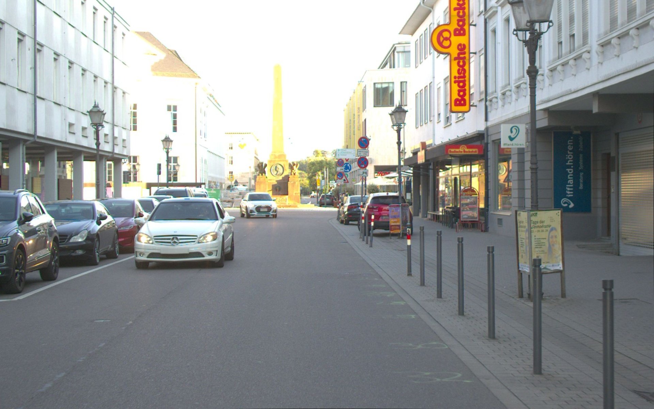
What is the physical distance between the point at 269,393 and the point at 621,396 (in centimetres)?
269

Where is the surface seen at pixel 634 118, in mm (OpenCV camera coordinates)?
(8332, -2188, 31400)

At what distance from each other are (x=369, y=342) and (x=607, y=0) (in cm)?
1733

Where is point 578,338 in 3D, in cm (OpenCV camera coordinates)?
(275, 149, 1264)

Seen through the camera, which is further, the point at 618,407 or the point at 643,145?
the point at 643,145

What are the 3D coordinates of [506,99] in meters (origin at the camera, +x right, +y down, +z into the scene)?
(6.34, -3.51, 40.67)

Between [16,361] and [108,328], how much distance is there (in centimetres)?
250

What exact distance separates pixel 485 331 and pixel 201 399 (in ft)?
16.9

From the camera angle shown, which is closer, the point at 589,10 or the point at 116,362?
the point at 116,362

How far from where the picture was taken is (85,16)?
5400 cm

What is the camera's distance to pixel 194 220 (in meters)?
23.8

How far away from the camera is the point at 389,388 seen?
9.14 meters

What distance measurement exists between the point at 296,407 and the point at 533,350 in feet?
13.3

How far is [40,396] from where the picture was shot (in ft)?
27.9

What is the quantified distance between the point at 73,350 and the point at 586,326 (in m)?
5.95

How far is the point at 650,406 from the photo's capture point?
8.57 m

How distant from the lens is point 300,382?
9.27 meters

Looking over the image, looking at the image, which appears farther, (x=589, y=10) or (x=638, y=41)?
(x=589, y=10)

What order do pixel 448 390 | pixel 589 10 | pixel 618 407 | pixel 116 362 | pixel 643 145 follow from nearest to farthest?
1. pixel 618 407
2. pixel 448 390
3. pixel 116 362
4. pixel 589 10
5. pixel 643 145

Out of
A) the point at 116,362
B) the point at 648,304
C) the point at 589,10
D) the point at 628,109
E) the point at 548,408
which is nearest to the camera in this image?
the point at 548,408

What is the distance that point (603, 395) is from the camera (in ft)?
29.3

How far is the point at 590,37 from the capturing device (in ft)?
94.6

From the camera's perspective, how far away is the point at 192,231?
2297 centimetres
